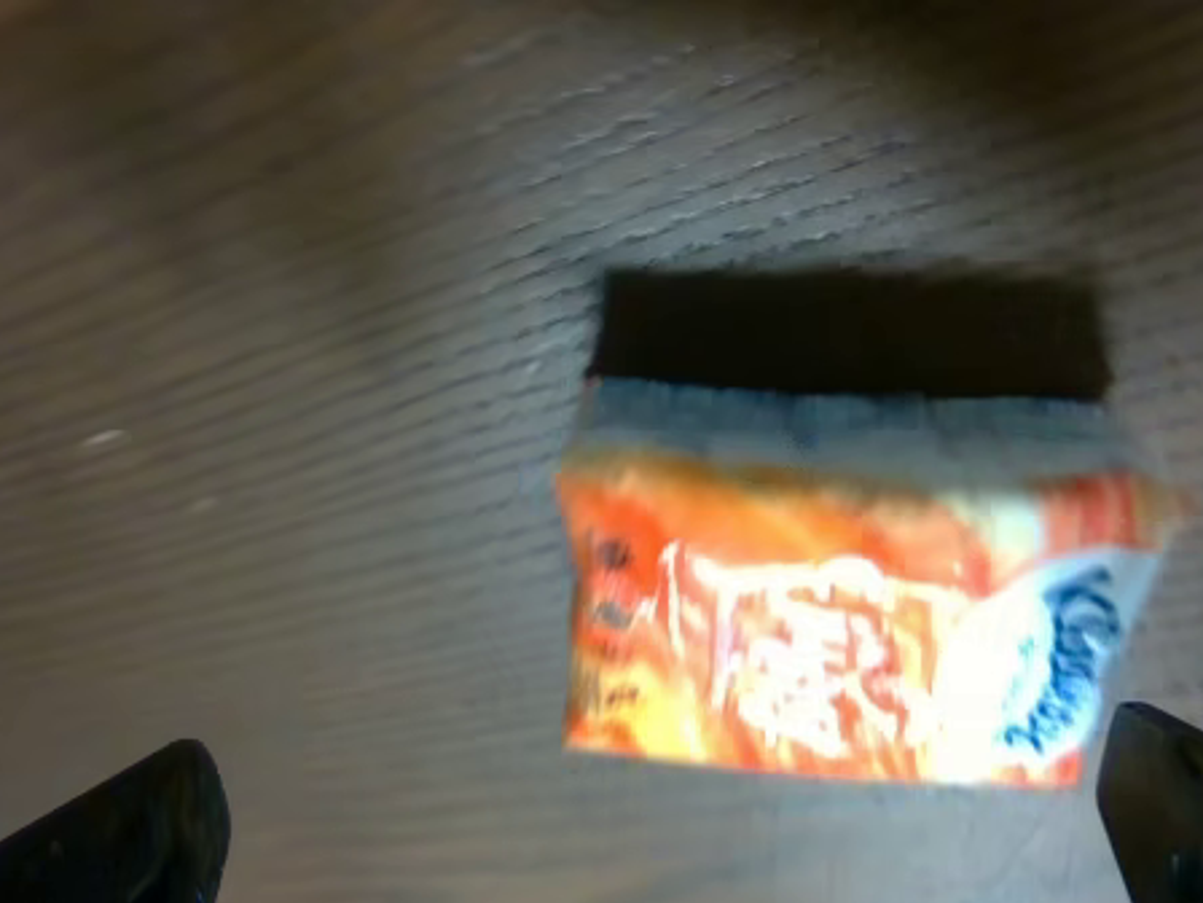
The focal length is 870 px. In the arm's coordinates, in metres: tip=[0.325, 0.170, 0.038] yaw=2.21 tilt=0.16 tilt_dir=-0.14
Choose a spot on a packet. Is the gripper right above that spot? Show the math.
Packet: pixel (865, 563)
Where the gripper would land: (657, 664)
Gap right in the picture: about 0.024 m
Gap up in the picture: about 0.019 m
Picture right, in the arm's axes = (cos(yaw), sin(yaw)) = (cos(2.21), sin(2.21)) = (-0.597, 0.803)
Picture up, in the arm's axes = (-sin(yaw), cos(yaw)) = (-0.803, -0.597)
Move = gap right * picture right + gap up * picture up = 0.024 * (-0.597, 0.803) + 0.019 * (-0.803, -0.597) = (-0.030, 0.008) m
New position = tip + move = (0.325, 0.170) + (-0.030, 0.008) = (0.295, 0.178) m
Distance to move = sqrt((-0.030)^2 + 0.008^2) = 0.031 m
Lined up (within 0.02 m)? 0.031 >= 0.02, so no
